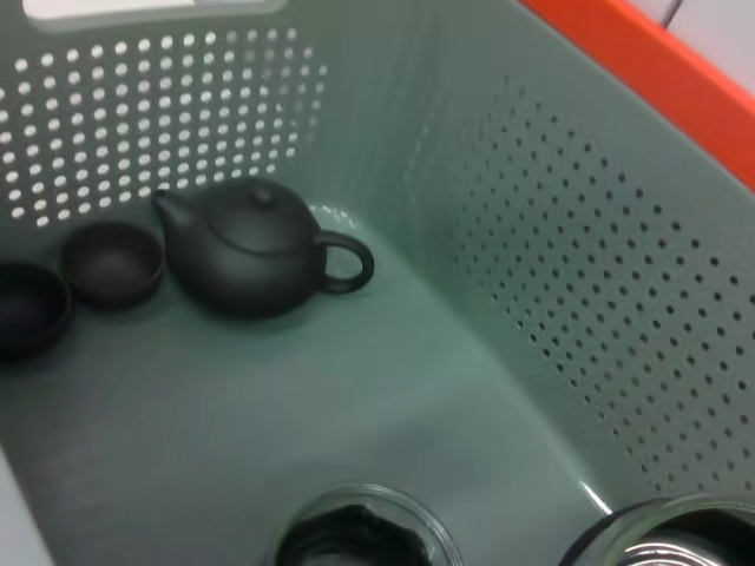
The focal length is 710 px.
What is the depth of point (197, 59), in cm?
32.7
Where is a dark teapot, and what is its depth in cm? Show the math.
Position in the image: (248, 247)
Opposite edges: (168, 261), (341, 234)
Size in pixels = √((341 − 168)² + (261 − 234)²) = 175 px
Physical size ≈ 8.8 cm
Distance from the camera = focal length × physical size / size in pixels = 710 × 8.8 / 175 = 35.7 cm
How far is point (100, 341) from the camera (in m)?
0.346
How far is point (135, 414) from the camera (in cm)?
32.8
